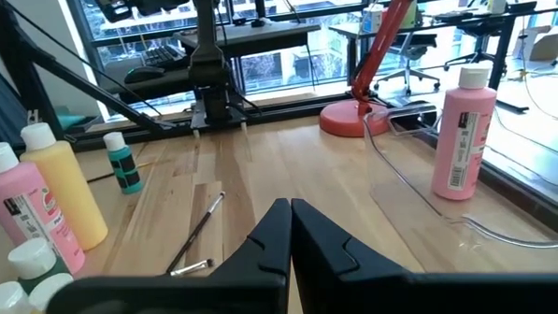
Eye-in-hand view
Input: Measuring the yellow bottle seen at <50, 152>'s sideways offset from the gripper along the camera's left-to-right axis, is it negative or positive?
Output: negative
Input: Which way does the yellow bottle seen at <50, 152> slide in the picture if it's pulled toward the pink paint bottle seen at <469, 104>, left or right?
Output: right
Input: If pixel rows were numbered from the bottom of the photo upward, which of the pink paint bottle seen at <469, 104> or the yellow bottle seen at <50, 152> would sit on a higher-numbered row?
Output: the pink paint bottle
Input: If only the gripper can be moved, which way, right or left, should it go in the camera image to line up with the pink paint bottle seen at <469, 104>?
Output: right
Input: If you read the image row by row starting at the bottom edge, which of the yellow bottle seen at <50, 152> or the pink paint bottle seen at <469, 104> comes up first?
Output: the yellow bottle
